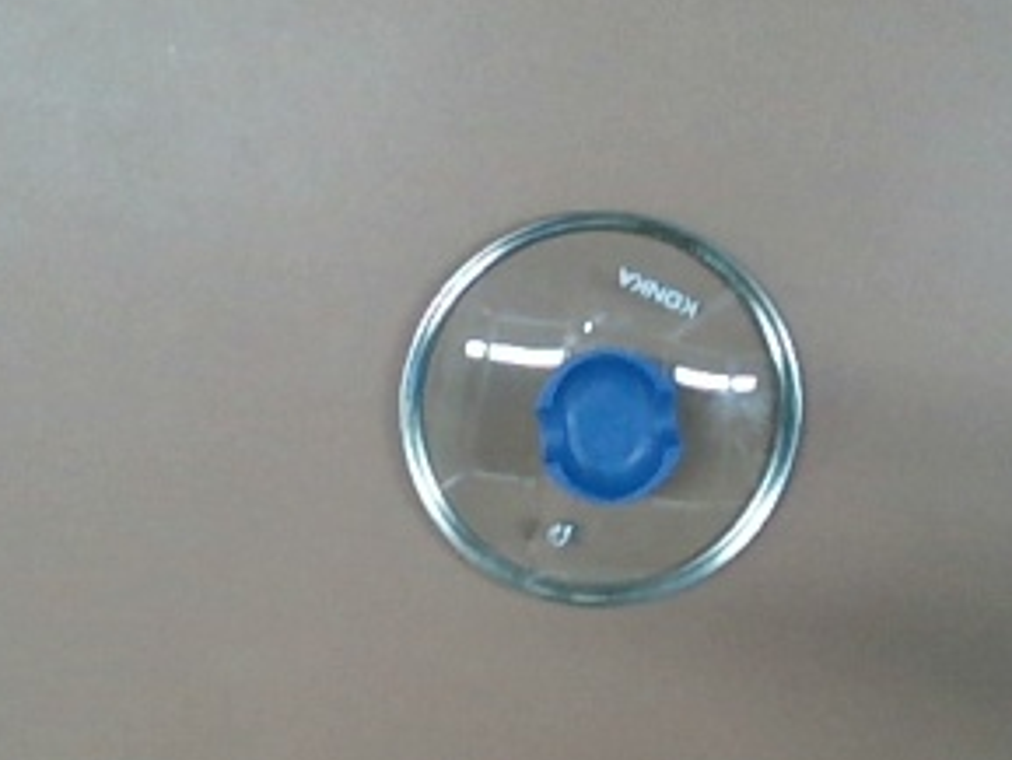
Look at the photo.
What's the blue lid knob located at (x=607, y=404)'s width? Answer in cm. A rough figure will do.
That'd be about 5cm.
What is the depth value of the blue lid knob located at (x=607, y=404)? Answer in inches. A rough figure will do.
21in from the camera.
